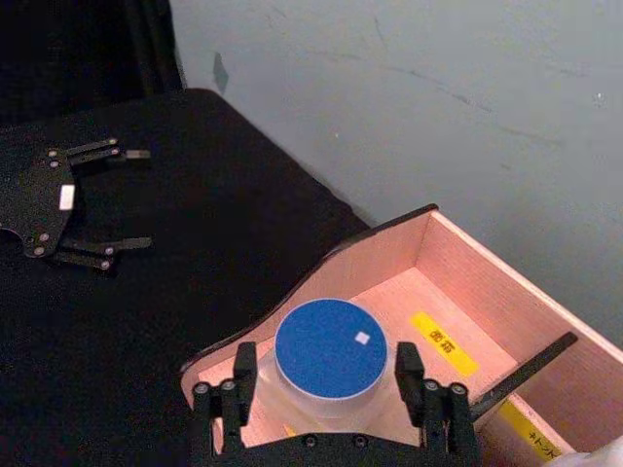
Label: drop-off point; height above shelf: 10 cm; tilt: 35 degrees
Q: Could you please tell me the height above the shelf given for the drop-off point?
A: 10 cm
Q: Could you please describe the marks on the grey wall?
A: The grey wall has scattered dark scuffs and scratches on it.
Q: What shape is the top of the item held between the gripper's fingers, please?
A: Round
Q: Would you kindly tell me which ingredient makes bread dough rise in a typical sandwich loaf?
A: Yeast
Q: Which one is more distant from the lens: the blue-lidded jar @ 331,348 or pixel 258,331? Tell me briefly.
A: Pixel 258,331 is the farther one.
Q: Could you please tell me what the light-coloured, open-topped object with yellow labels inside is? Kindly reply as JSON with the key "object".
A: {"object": "wooden box"}
